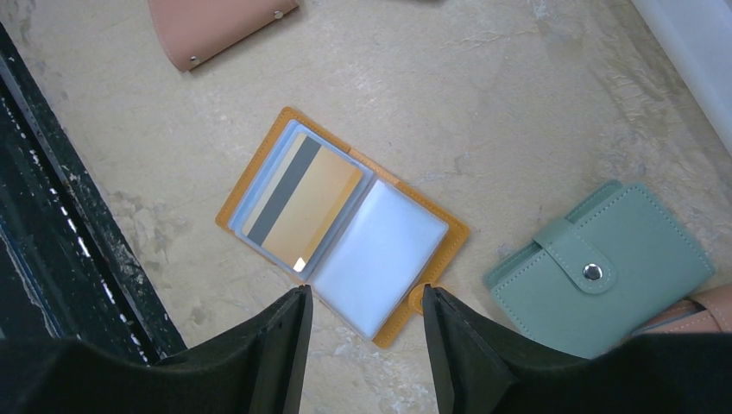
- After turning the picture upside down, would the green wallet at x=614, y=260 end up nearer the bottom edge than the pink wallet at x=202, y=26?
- no
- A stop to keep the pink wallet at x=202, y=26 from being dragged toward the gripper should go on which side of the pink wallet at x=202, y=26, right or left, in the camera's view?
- right
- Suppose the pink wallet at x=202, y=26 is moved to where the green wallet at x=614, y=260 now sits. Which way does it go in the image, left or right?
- right
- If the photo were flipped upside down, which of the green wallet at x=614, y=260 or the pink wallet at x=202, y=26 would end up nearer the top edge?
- the green wallet
